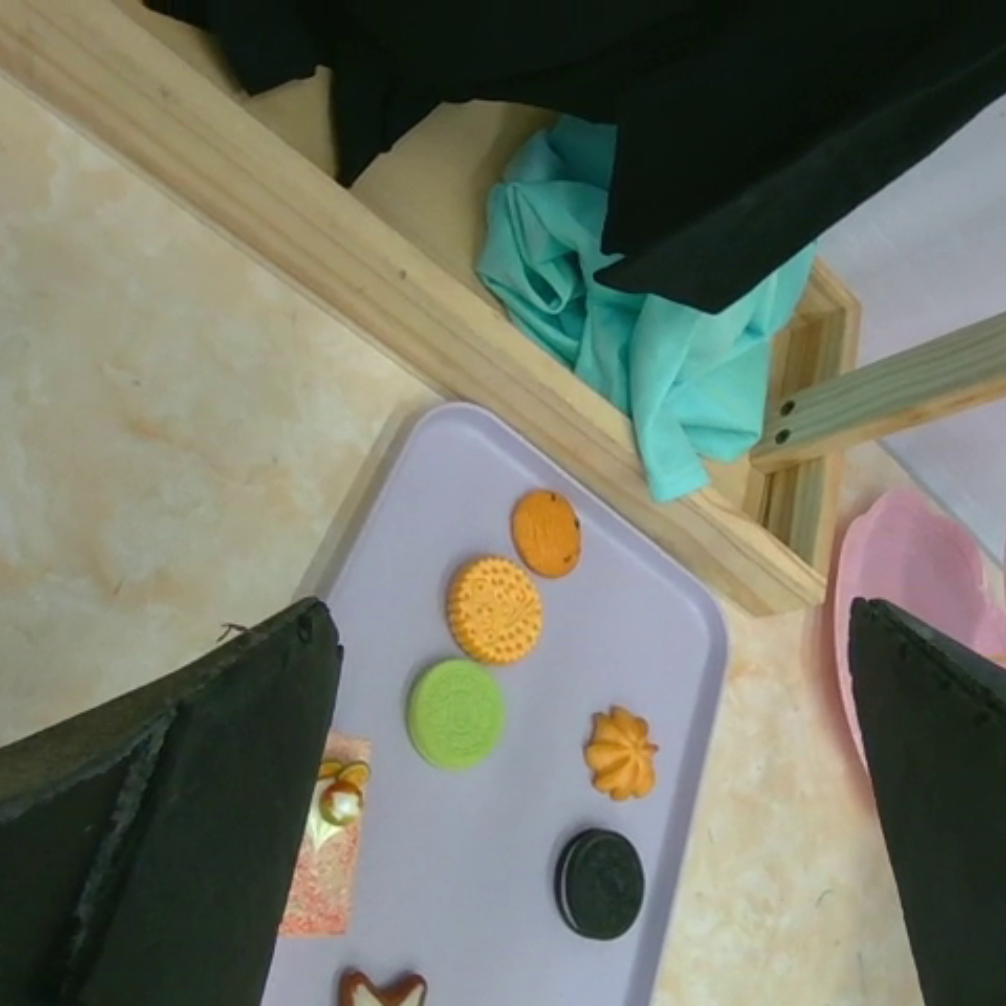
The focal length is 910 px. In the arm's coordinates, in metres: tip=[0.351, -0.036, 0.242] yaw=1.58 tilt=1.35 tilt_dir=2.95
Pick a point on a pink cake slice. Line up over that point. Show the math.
Pink cake slice: at (319, 902)
Going straight down, the gripper lands at: (150, 755)
Offset right in the image ≈ 0.051 m
Offset up in the image ≈ -0.045 m
Image right, in the arm's axes = (cos(yaw), sin(yaw)) = (cos(1.58), sin(1.58)) = (-0.009, 1.000)
Image up, in the arm's axes = (-sin(yaw), cos(yaw)) = (-1.000, -0.009)
Move = offset right × image right + offset up × image up = 0.051 × (-0.009, 1.000) + (-0.045) × (-1.000, -0.009) = (0.045, 0.051) m
Target = tip + move = (0.351, -0.036) + (0.045, 0.051) = (0.396, 0.015) m
Distance to move = √(0.045² + 0.051²) = 0.068 m
Already lined up (within 0.02 m)? 0.068 ≥ 0.02, so no
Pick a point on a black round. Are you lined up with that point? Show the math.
Black round: at (598, 860)
Going straight down, the gripper lands at: (150, 755)
Offset right in the image ≈ 0.195 m
Offset up in the image ≈ -0.029 m
Image right, in the arm's axes = (cos(yaw), sin(yaw)) = (cos(1.58), sin(1.58)) = (-0.009, 1.000)
Image up, in the arm's axes = (-sin(yaw), cos(yaw)) = (-1.000, -0.009)
Move = offset right × image right + offset up × image up = 0.195 × (-0.009, 1.000) + (-0.029) × (-1.000, -0.009) = (0.027, 0.195) m
Target = tip + move = (0.351, -0.036) + (0.027, 0.195) = (0.378, 0.159) m
Distance to move = √(0.027² + 0.195²) = 0.197 m
Lined up (within 0.02 m)? 0.197 ≥ 0.02, so no
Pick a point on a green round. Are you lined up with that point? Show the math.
Green round: at (455, 696)
Going straight down, the gripper lands at: (150, 755)
Offset right in the image ≈ 0.115 m
Offset up in the image ≈ 0.034 m
Image right, in the arm's axes = (cos(yaw), sin(yaw)) = (cos(1.58), sin(1.58)) = (-0.009, 1.000)
Image up, in the arm's axes = (-sin(yaw), cos(yaw)) = (-1.000, -0.009)
Move = offset right × image right + offset up × image up = 0.115 × (-0.009, 1.000) + 0.034 × (-1.000, -0.009) = (-0.035, 0.115) m
Target = tip + move = (0.351, -0.036) + (-0.035, 0.115) = (0.316, 0.079) m
Distance to move = √((-0.035)² + 0.115²) = 0.120 m
Lined up (within 0.02 m)? 0.120 ≥ 0.02, so no
